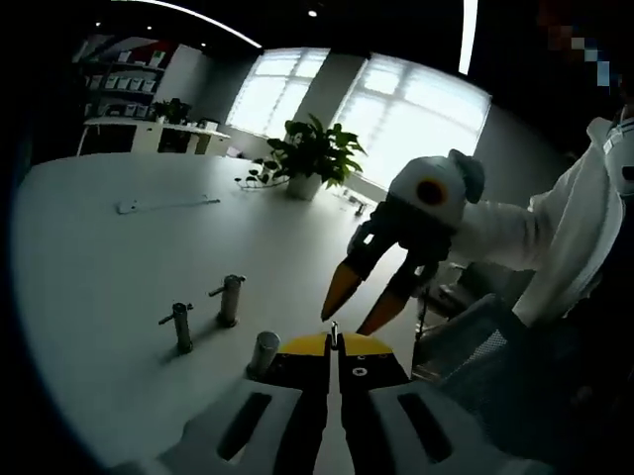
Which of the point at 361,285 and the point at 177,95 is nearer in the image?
the point at 361,285

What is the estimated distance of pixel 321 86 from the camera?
7.729ft

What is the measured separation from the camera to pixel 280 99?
2.797 meters

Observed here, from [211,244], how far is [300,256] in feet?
0.615

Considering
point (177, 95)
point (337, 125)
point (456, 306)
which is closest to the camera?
point (337, 125)

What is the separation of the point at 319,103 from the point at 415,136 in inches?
53.40

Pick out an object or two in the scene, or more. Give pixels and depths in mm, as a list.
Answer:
- bare pin (263,352): 154 mm

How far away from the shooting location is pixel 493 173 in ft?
5.591

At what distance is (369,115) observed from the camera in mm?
2276

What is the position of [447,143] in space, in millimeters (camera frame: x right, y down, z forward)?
(1356, -1132, 1968)

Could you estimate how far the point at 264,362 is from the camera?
162 millimetres

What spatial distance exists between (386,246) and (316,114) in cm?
286.6

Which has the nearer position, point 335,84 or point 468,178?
point 468,178

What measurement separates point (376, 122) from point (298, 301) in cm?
257.4

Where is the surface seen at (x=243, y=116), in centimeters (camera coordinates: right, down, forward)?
(-161.6, -233.2, 315.2)

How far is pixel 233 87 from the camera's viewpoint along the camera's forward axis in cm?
312.6

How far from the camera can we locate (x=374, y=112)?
223.5cm

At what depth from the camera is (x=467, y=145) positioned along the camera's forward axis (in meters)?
1.863
